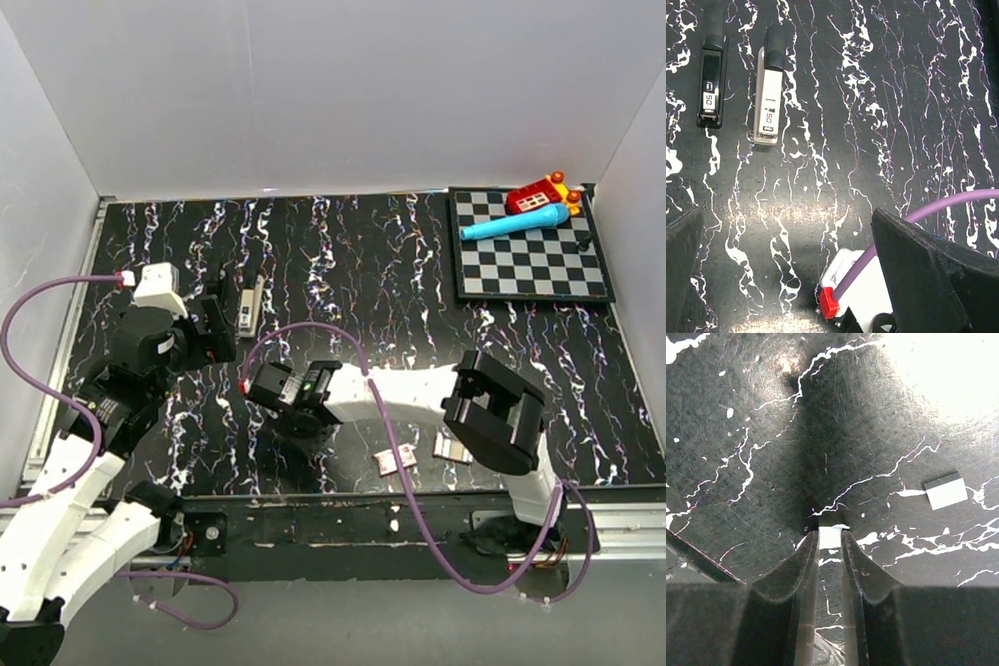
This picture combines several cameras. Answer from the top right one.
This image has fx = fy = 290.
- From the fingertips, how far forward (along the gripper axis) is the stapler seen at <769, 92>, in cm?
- around 23.5 cm
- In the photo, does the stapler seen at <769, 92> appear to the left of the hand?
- yes
